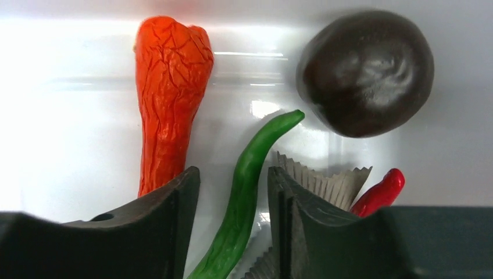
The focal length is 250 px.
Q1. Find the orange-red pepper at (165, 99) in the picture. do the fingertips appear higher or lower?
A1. lower

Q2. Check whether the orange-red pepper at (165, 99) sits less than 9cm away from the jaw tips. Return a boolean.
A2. true

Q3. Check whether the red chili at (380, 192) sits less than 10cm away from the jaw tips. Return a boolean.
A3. true

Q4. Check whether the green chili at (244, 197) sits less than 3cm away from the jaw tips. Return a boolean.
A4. true

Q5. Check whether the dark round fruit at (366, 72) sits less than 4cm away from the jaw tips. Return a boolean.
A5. false

